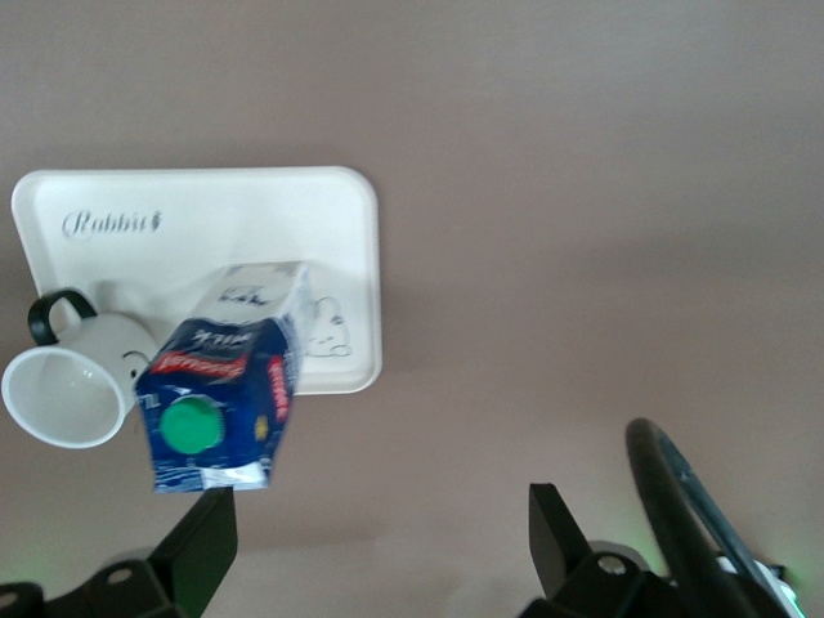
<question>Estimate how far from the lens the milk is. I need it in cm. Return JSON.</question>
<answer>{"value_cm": 27.8}</answer>
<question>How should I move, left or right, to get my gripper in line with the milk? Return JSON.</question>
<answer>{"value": "left"}</answer>
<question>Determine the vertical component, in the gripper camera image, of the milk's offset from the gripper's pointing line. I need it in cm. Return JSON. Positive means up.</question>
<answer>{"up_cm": 0.4}</answer>
